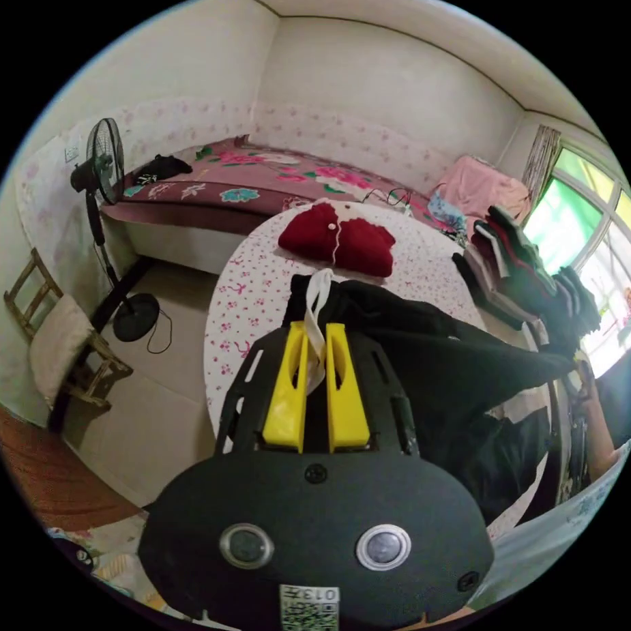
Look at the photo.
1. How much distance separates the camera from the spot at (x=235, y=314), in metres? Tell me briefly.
Roughly 0.284 m.
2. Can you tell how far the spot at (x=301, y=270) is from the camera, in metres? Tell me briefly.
0.377 m.
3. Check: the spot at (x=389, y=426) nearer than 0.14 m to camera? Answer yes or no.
Yes.
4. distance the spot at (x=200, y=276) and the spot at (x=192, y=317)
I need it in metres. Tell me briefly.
About 0.347 m.
